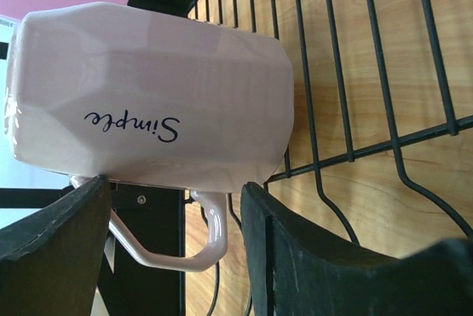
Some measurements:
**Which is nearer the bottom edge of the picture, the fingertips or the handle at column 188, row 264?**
the handle at column 188, row 264

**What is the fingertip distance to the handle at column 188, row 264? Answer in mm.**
37 mm

